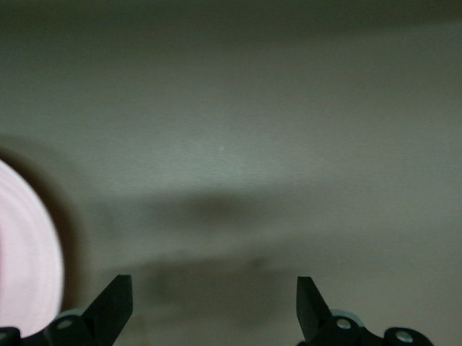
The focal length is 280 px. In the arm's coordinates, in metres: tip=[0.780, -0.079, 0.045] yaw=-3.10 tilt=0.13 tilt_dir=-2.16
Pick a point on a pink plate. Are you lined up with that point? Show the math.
Pink plate: at (31, 256)
Going straight down, the gripper lands at: (215, 257)
Error right in the image ~ -0.132 m
Error up in the image ~ 0.008 m
Image right, in the arm's axes = (cos(yaw), sin(yaw)) = (cos(-3.10), sin(-3.10)) = (-0.999, -0.042)
Image up, in the arm's axes = (-sin(yaw), cos(yaw)) = (0.042, -0.999)
Move = error right * image right + error up * image up = -0.132 * (-0.999, -0.042) + 0.008 * (0.042, -0.999) = (0.132, -0.002) m
New position = tip + move = (0.780, -0.079) + (0.132, -0.002) = (0.912, -0.081) m
Length of the move = sqrt(0.132**2 + (-0.002)**2) = 0.132 m
Lined up (within 0.02 m)? 0.132 >= 0.02, so no
